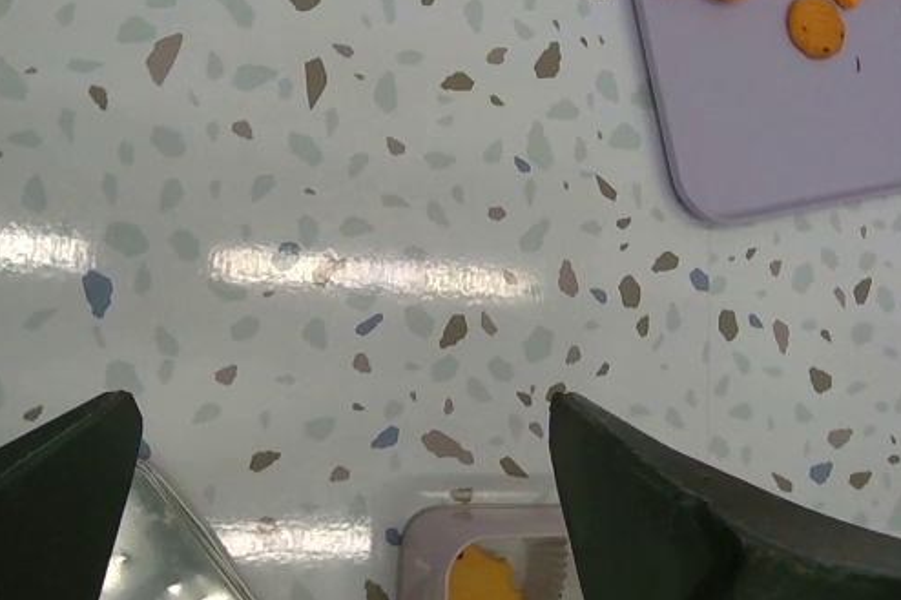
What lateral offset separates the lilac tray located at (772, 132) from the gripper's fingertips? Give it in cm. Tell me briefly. Something like 25.6 cm to the right.
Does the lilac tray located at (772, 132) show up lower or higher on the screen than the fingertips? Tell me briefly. In the photo, the lilac tray located at (772, 132) appears higher than the fingertips.
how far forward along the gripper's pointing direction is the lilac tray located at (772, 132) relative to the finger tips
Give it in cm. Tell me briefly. It's 28.5 cm.
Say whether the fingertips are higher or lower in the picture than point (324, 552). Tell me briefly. The fingertips are higher in the picture.
